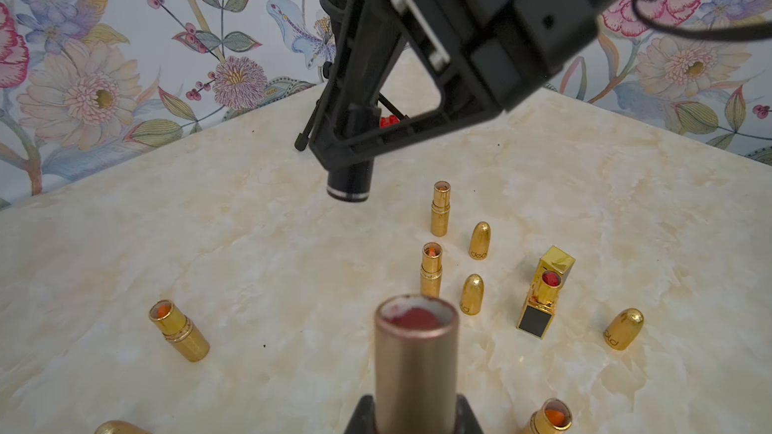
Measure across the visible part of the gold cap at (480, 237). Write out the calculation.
Physical size ≈ 3.9 cm
Edge pixels: (476, 259), (484, 221)
Apparent size = √((484 - 476)² + (259 - 221)²) = 39 px
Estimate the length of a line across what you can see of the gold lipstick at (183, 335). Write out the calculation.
Physical size ≈ 5.8 cm
Edge pixels: (153, 305), (204, 356)
Apparent size = √((204 - 153)² + (356 - 305)²) = 72 px
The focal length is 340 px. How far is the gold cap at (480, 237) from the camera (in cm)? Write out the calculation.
Depth = focal length · physical size / apparent size = 340 · 3.9 / 39 = 34.0 cm
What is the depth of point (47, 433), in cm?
23.6
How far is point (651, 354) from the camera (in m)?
0.280
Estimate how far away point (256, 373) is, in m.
0.265
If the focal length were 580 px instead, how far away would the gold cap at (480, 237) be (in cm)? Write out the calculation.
Depth = focal length · physical size / apparent size = 580 · 3.9 / 39 = 58.0 cm
